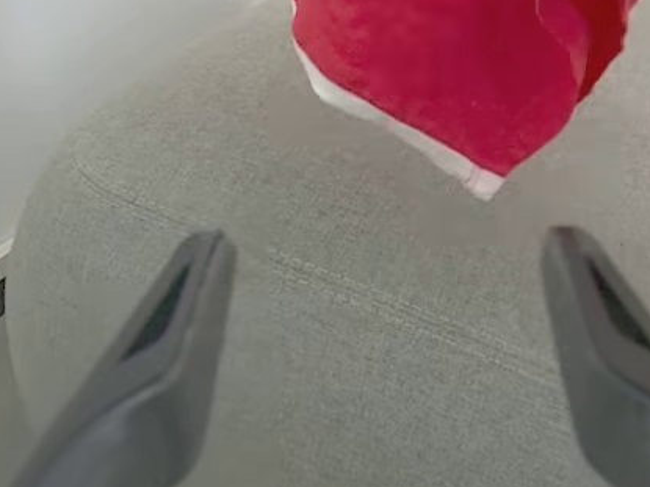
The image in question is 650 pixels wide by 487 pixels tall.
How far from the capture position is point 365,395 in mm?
344

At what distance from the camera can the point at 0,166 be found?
0.686 metres

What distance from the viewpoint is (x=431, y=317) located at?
12.11 inches

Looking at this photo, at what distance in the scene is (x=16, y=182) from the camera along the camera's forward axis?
705 mm

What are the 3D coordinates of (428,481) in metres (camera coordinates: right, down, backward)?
(0.046, 0.104, -0.342)

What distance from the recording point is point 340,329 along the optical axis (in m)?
0.329

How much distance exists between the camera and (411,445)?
0.341 m

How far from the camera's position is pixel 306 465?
36.9 centimetres

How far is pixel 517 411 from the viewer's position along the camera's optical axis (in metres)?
0.323

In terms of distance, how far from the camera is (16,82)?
667 millimetres
